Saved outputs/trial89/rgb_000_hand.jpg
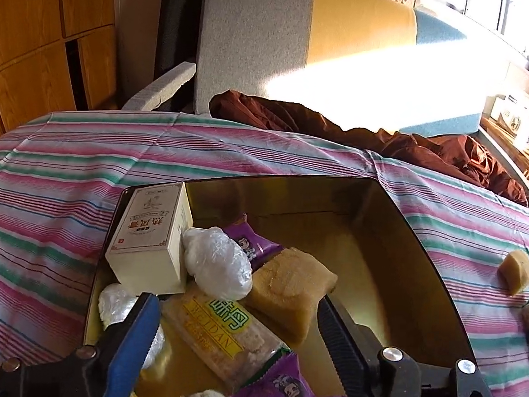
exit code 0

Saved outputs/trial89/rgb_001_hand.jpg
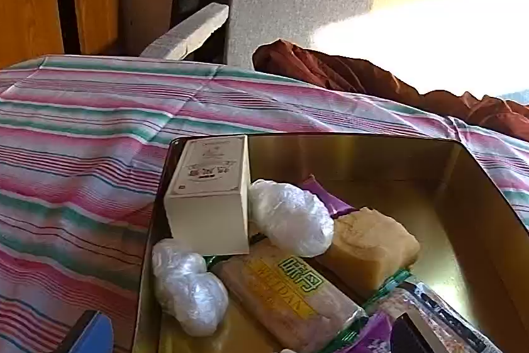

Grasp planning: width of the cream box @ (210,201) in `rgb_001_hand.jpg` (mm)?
Probably around 54 mm.
